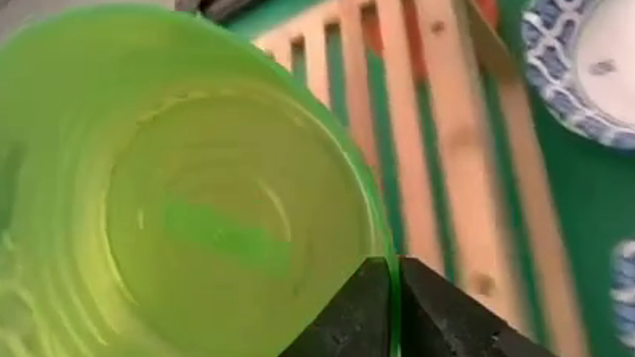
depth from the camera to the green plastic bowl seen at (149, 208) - 16.1 centimetres
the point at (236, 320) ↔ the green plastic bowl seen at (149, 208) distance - 4.3 centimetres
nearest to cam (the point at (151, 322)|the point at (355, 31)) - the point at (151, 322)
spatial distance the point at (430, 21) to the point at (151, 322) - 21.1 centimetres
